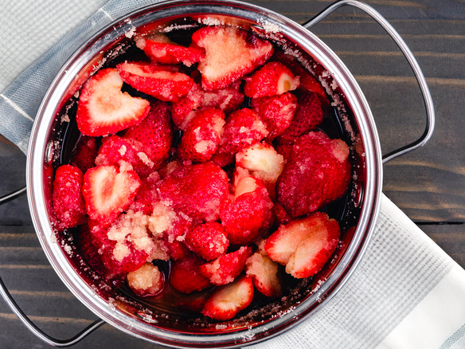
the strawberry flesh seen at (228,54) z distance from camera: 305 mm
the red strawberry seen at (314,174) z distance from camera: 307 mm
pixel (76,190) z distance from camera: 310 mm
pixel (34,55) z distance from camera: 339 mm
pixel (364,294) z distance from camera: 343 mm
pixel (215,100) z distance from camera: 316 mm
